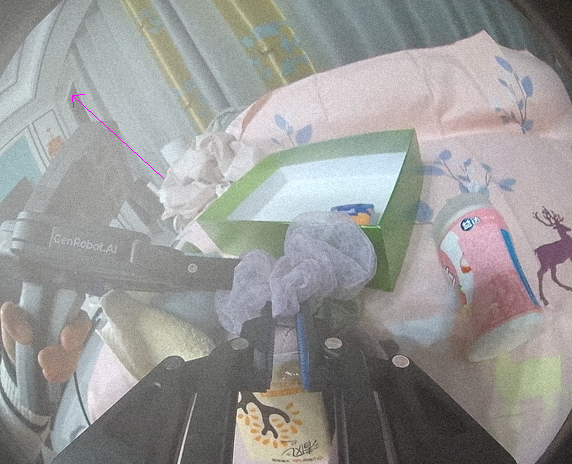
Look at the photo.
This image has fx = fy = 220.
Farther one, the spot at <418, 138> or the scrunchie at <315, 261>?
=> I'd go with the spot at <418, 138>.
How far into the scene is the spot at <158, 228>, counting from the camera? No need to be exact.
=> Looks like 2141 millimetres.
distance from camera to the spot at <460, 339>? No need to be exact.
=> 104 millimetres.
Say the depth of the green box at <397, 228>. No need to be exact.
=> About 153 millimetres.
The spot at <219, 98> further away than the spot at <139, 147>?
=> no
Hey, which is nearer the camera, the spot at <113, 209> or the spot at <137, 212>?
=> It's the spot at <113, 209>.
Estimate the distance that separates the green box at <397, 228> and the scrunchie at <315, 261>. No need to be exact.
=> Around 84 millimetres, point to point.
